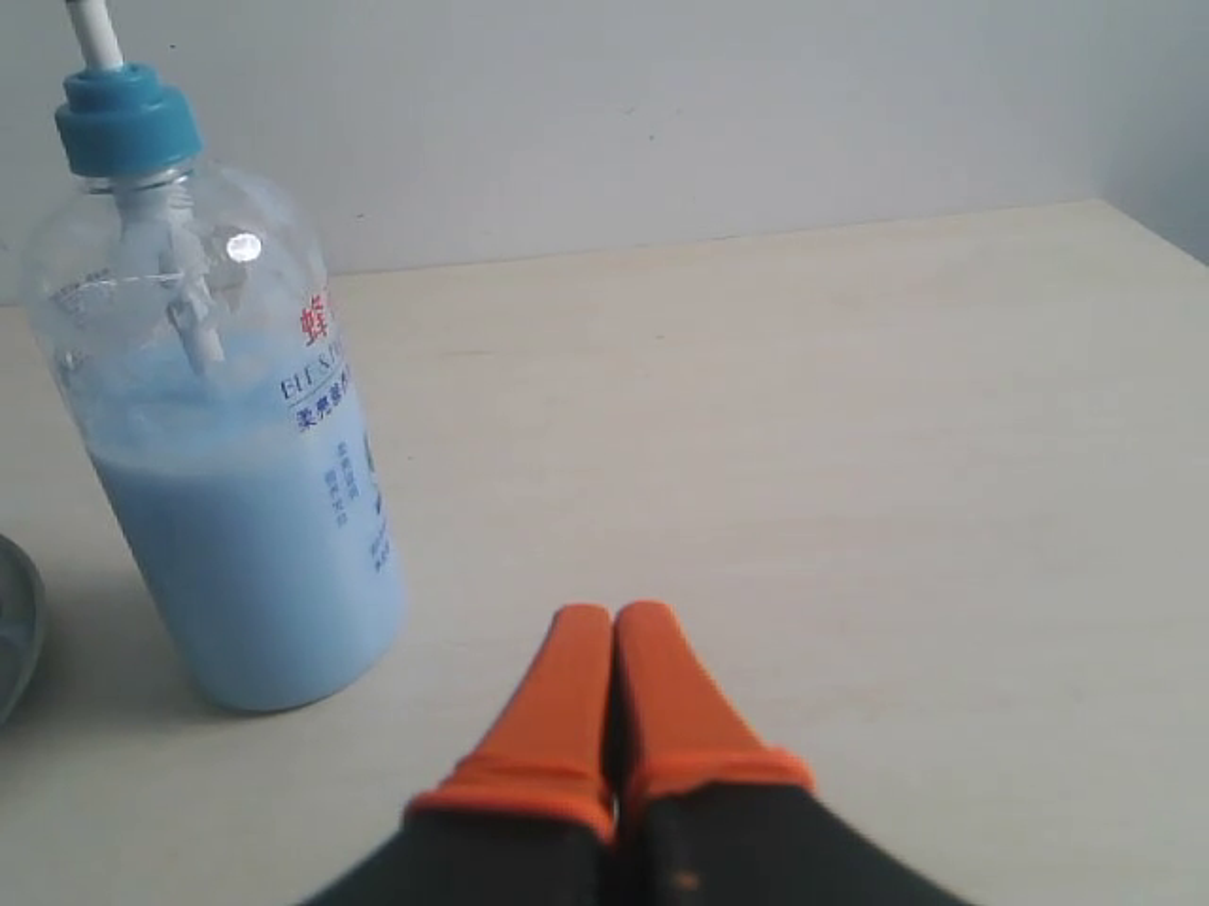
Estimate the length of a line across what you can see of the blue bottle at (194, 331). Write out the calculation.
True size ~ 22.1 cm
Edge pixels: (82, 69), (345, 683)
Size in the image = sqrt((345 - 82)**2 + (683 - 69)**2) = 668 px
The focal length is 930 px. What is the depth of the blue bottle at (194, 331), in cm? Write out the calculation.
Depth = focal length * true size / size in the image = 930 * 22.1 / 668 = 30.8 cm
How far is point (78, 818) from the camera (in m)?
0.313
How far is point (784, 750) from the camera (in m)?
0.317
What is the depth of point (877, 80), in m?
0.629
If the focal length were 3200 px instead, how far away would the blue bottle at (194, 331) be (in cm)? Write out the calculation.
Depth = focal length * true size / size in the image = 3200 * 22.1 / 668 = 105.9 cm
